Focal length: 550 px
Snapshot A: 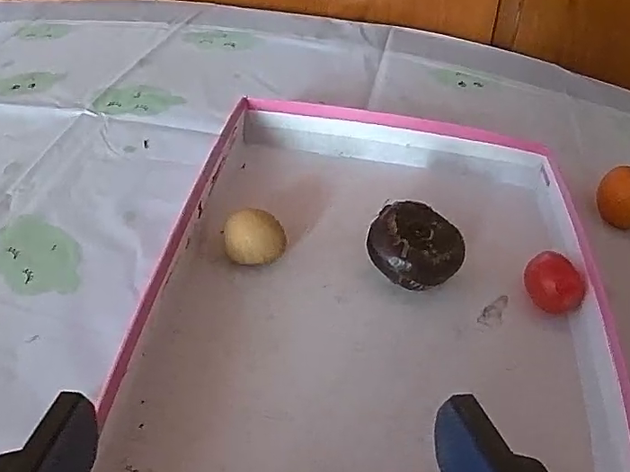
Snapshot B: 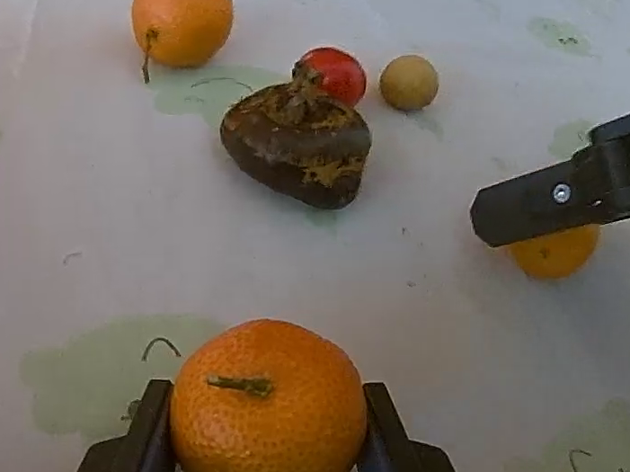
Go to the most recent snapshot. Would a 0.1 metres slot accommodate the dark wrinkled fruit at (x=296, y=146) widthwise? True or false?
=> true
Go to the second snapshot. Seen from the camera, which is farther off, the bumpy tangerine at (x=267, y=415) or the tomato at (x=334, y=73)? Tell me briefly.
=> The tomato sits farther back.
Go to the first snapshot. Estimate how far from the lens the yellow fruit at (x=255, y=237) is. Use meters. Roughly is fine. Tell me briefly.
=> I'd say 0.25 metres.
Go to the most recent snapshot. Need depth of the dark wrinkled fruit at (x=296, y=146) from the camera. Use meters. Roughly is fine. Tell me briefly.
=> It's 0.16 metres away.
